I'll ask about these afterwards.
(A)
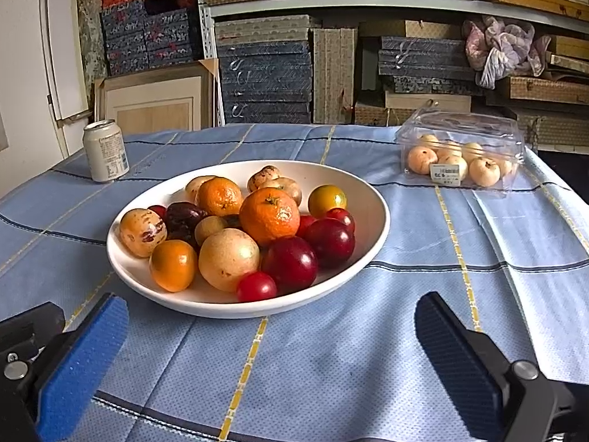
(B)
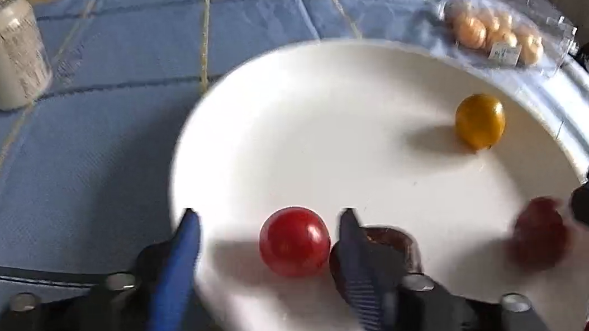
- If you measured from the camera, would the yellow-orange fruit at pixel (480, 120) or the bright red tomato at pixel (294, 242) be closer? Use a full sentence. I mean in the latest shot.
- Checking the yellow-orange fruit at pixel (480, 120) against the bright red tomato at pixel (294, 242), the one with less depth is the bright red tomato.
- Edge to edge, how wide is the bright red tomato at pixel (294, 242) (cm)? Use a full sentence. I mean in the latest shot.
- The bright red tomato at pixel (294, 242) measures 2.9 cm across.
